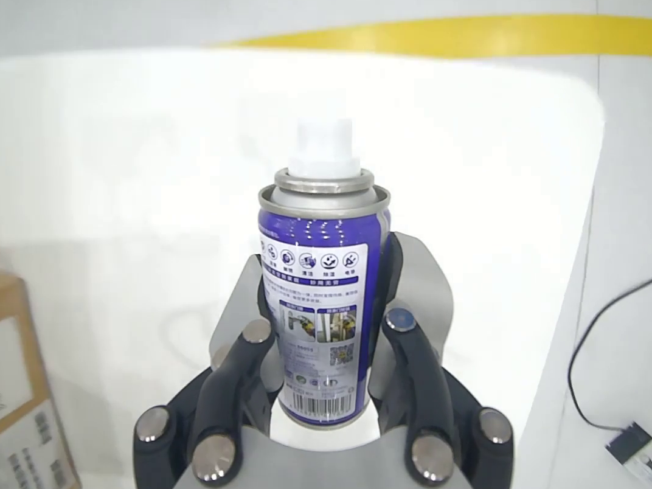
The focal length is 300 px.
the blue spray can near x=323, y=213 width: 3.7 cm.
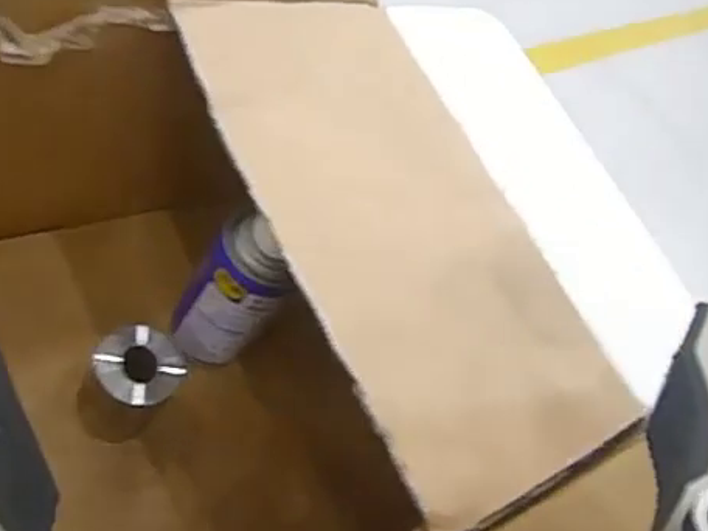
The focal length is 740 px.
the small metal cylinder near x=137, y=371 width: 3.7 cm.
